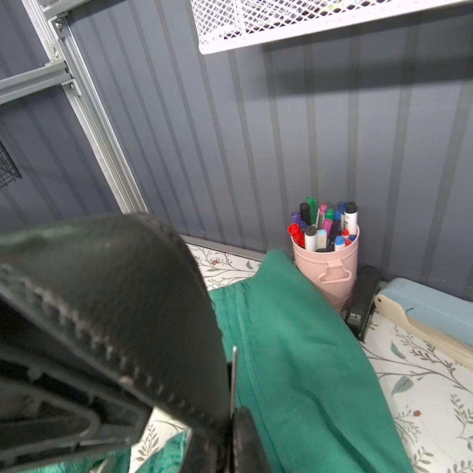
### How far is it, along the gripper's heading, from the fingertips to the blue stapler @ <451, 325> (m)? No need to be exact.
0.21 meters

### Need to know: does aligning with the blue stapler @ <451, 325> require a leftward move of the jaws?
No

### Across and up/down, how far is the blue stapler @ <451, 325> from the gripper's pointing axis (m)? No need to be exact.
Right: 0.26 meters / down: 0.13 meters

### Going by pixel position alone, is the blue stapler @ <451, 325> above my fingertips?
Yes

